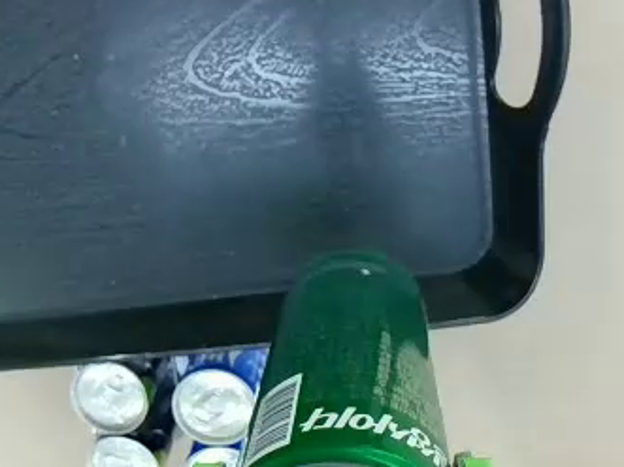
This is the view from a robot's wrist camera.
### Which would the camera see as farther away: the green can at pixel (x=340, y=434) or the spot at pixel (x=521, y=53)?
the spot at pixel (x=521, y=53)

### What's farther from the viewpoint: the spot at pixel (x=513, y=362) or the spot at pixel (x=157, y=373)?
the spot at pixel (x=513, y=362)

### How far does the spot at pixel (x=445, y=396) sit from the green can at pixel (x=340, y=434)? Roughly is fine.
roughly 452mm

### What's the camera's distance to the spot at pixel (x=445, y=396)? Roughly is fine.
roughly 552mm

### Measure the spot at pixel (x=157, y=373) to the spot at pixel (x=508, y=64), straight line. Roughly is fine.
roughly 332mm

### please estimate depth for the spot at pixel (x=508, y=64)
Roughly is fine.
roughly 487mm

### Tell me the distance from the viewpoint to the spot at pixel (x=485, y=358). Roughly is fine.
roughly 541mm

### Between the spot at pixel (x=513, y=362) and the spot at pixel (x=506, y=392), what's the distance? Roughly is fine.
roughly 28mm

